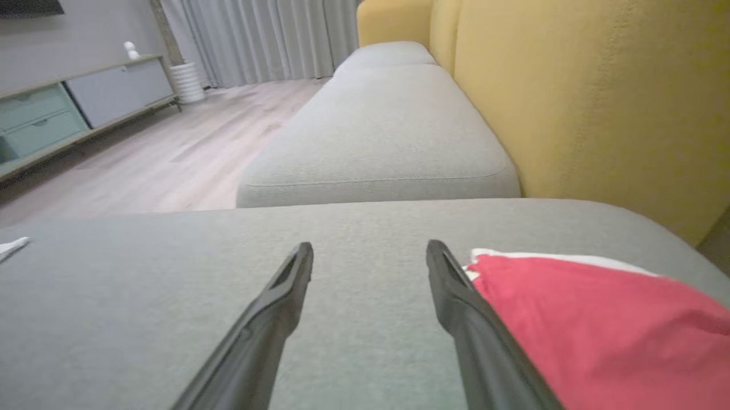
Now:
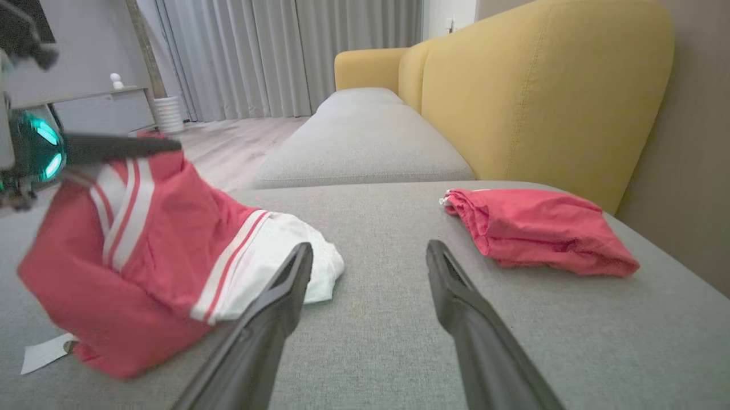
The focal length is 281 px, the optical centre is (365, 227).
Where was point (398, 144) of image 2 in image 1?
[417, 131]
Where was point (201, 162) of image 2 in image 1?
[217, 136]
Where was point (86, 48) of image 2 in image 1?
[97, 16]
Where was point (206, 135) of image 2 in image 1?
[224, 103]
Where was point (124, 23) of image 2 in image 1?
out of view
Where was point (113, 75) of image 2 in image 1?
[127, 44]
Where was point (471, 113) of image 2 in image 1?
[517, 87]
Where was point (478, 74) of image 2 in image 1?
[531, 32]
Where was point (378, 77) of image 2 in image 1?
[407, 29]
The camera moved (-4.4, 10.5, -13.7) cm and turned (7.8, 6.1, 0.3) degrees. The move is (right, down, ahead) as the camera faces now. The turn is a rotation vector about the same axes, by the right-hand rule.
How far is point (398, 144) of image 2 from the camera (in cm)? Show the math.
In image 1: (417, 131)
Lens distortion: small
Corrected for the turn = (417, 131) rotated by (-7.8, -6.1, -0.3) degrees = (385, 173)
Parallax in y = 173 - 144 = 29 px
Pixels from centre = 173 - 227 = -54 px
Depth = (focal length * move down - pixels from centre * move ahead) / parallax = (281 * 10.5 - (-54) * (-13.7)) / 29 = (2950.5 - 739.8) / 29 = 2210.7 / 29 = 76.2 cm
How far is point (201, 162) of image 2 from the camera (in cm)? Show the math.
In image 1: (217, 136)
Lens distortion: small
Corrected for the turn = (217, 136) rotated by (-7.8, -6.1, -0.3) degrees = (182, 173)
Parallax in x = 182 - 201 = -19 px
Pixels from centre = 182 - 365 = -183 px
Depth = (focal length * move right - pixels from centre * move ahead) / parallax = (281 * (-4.4) - (-183) * (-13.7)) / (-19) = (-1236.4 - 2507.1) / (-19) = -3743.5 / (-19) = 197.0 cm
